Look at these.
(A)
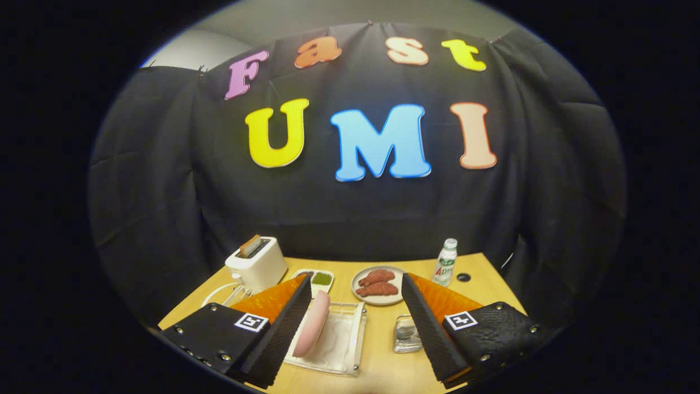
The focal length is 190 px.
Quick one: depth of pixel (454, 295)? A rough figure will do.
9 centimeters.
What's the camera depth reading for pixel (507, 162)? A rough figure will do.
I'd say 53 centimeters.
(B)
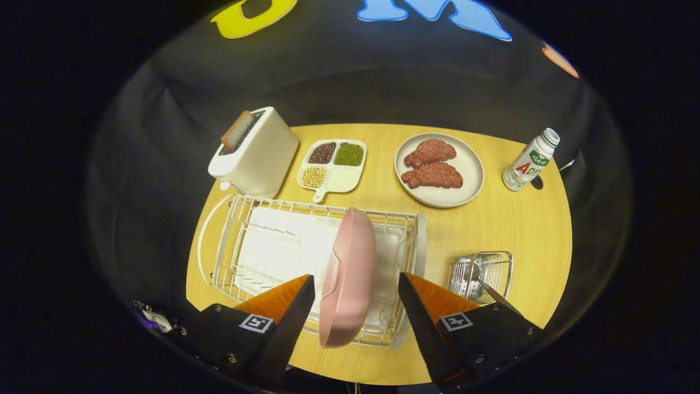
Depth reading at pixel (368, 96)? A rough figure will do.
42 centimeters, roughly.
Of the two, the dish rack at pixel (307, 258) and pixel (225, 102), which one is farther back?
Farther: pixel (225, 102)
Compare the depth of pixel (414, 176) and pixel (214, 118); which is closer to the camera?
That would be pixel (414, 176).
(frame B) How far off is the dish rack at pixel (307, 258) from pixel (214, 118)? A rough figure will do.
75 centimeters
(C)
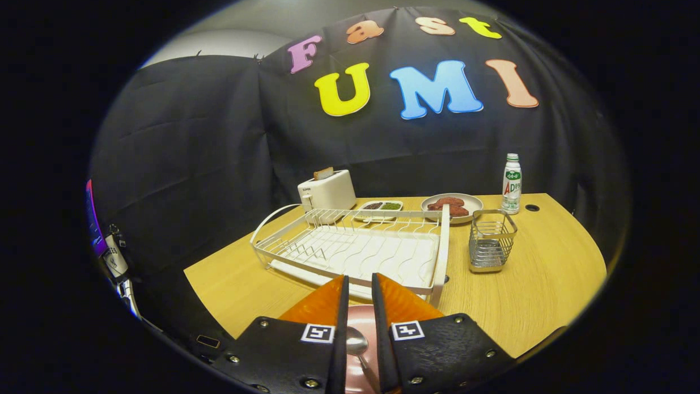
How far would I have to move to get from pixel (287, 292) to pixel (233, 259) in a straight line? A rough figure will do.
~29 centimeters
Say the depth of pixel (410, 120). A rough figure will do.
About 67 centimeters.
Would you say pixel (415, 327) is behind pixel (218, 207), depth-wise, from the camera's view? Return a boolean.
False
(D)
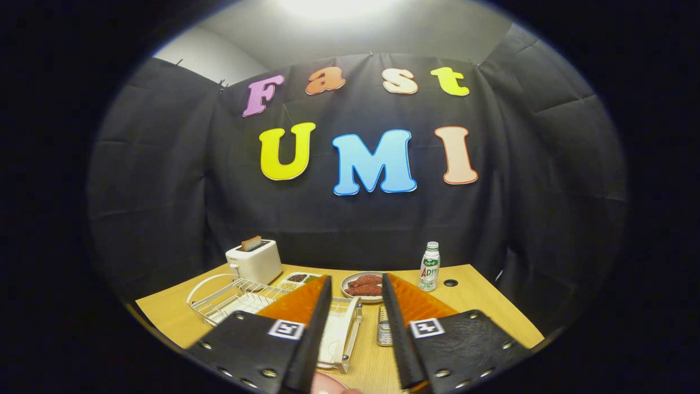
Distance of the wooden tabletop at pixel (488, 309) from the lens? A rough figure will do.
It's roughly 31 centimeters from the lens.
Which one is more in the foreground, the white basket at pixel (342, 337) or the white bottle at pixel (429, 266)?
The white basket, by the look of it.
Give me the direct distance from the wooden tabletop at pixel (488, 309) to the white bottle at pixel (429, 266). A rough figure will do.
Looks like 26 centimeters.
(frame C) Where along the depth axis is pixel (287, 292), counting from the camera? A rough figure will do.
About 30 centimeters.
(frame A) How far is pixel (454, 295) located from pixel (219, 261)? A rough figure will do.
Best guess: 125 centimeters.
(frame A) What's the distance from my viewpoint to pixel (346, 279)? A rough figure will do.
Estimated at 60 centimeters.
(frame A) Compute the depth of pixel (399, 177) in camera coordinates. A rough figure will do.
Somewhere near 64 centimeters.
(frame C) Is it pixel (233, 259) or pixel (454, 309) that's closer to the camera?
I'd say pixel (454, 309).
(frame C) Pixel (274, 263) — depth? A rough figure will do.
Its depth is about 41 centimeters.
